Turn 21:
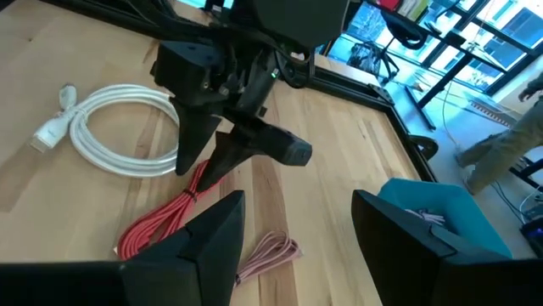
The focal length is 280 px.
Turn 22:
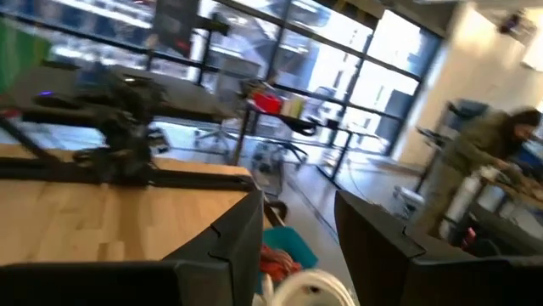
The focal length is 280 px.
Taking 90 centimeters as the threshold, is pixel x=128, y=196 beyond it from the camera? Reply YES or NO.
NO

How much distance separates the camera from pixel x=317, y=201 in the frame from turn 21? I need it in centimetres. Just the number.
39.3

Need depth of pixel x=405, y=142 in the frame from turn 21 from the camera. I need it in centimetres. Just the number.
60.5

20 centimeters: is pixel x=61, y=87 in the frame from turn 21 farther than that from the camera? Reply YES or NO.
YES

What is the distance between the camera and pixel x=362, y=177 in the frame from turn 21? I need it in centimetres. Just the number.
47.1

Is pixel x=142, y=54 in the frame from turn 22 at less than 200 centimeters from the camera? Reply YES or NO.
NO

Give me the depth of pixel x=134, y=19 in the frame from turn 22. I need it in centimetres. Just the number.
318.9

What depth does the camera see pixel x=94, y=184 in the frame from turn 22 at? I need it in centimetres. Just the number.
69.3

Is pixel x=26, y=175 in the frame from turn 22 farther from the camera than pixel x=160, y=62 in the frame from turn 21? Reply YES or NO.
YES

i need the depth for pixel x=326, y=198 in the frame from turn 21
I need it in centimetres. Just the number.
40.3

